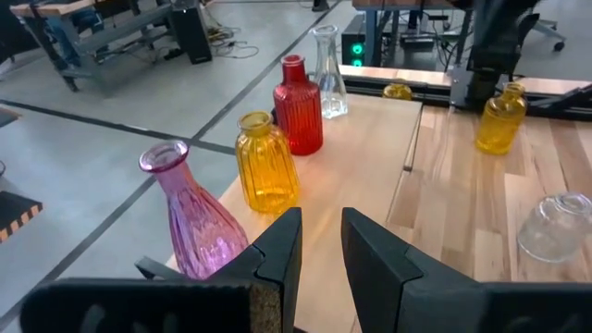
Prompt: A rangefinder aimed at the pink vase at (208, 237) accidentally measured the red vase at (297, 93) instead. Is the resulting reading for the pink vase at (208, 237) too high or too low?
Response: too high

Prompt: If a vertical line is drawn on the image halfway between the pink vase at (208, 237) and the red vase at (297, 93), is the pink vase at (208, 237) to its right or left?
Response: left

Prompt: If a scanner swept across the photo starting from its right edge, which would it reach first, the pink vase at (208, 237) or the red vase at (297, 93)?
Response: the red vase

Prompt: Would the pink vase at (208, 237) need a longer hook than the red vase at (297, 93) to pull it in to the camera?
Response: no

